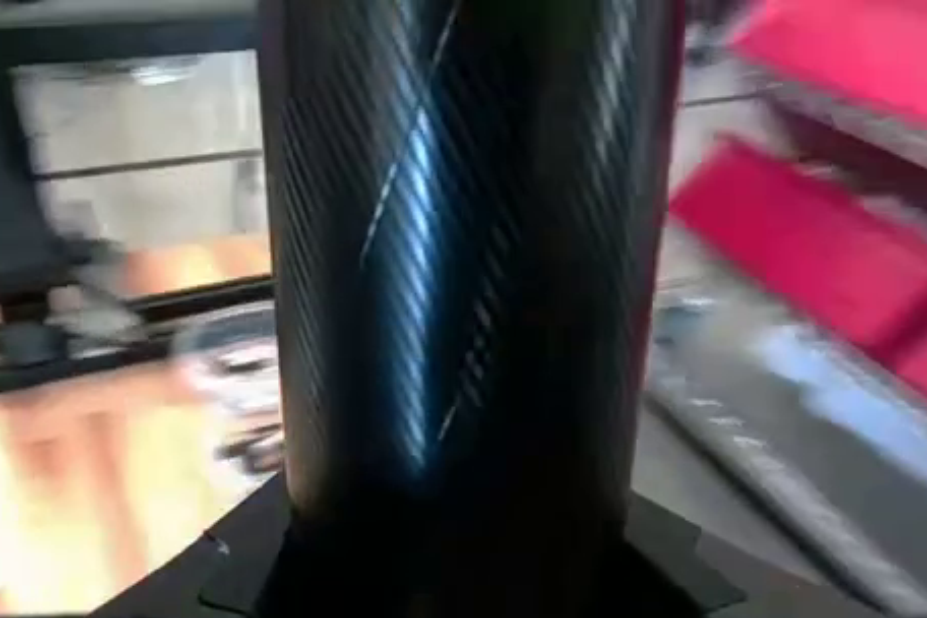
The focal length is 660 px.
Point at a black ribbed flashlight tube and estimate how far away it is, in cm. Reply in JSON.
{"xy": [468, 114], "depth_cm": 5.4}
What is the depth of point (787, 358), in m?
1.816
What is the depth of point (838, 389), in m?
1.692
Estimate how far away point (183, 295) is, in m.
0.649
